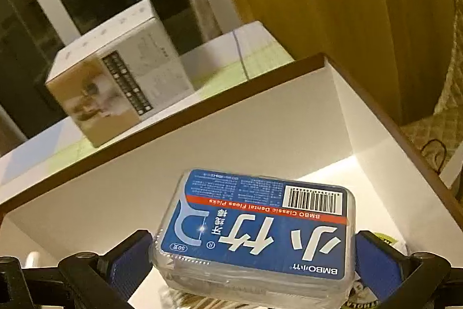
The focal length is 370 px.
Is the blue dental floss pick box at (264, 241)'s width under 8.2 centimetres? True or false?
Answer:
true
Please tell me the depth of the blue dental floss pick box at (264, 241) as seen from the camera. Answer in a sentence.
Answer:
Along the camera's viewing axis, the blue dental floss pick box at (264, 241) is 5.0 inches out.
